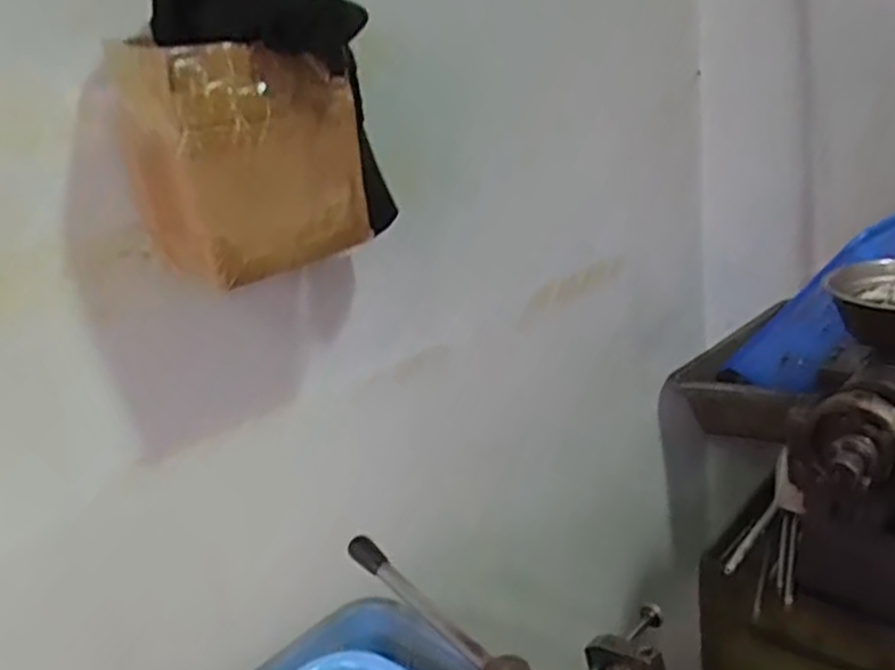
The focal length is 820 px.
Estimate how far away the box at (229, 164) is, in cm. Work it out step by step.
Opposite edges: (126, 167), (378, 169)
Real span ~ 19.8 cm
Span in the image = sqrt((378 - 126)**2 + (169 - 167)**2) = 252 px
Depth = focal length * real span / span in the image = 820 * 19.8 / 252 = 64.4 cm
